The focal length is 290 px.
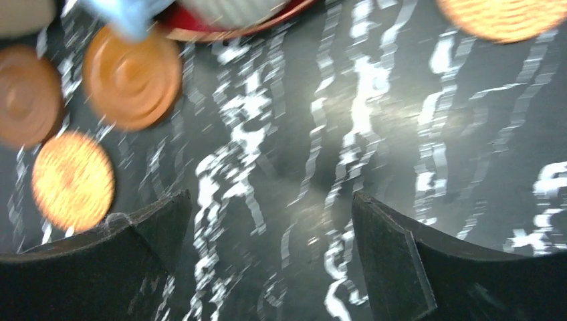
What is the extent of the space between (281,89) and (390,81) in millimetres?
93

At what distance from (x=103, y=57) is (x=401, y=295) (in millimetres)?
333

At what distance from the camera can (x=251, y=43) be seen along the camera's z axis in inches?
10.41

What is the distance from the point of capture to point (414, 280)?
0.080 m

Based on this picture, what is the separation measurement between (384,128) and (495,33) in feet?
0.346

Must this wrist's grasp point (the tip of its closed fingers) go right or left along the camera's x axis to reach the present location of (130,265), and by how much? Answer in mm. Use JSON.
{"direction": "left", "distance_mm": 40}

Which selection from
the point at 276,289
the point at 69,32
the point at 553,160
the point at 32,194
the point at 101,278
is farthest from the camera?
the point at 32,194

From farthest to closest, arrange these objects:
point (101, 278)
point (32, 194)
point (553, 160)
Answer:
point (32, 194)
point (553, 160)
point (101, 278)

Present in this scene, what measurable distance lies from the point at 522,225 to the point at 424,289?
21.6cm

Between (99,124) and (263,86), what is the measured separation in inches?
7.40

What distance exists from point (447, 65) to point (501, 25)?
44 mm

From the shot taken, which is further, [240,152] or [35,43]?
[35,43]

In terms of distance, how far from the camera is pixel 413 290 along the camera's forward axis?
8.1 cm

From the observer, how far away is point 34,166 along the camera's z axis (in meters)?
0.334

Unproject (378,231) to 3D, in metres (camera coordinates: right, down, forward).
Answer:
(0.035, 0.025, 0.109)

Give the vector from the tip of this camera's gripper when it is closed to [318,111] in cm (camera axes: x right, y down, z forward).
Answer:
(3.8, -6.4, 10.7)

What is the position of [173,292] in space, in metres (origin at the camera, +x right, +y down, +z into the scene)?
(-0.118, 0.138, 0.307)

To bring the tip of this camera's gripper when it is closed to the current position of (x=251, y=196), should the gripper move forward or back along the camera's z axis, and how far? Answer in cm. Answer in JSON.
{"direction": "forward", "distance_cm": 12.8}

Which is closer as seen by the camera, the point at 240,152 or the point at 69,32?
the point at 240,152

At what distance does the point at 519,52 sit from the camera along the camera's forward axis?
0.218 meters

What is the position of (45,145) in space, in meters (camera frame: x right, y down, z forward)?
(-0.270, -0.020, 0.324)

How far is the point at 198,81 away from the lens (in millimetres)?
280

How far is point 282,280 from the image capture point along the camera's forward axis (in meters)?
0.278

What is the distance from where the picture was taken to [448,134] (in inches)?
9.20

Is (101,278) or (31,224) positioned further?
(31,224)

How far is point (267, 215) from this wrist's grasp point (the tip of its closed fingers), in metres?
0.130

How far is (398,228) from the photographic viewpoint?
0.093m
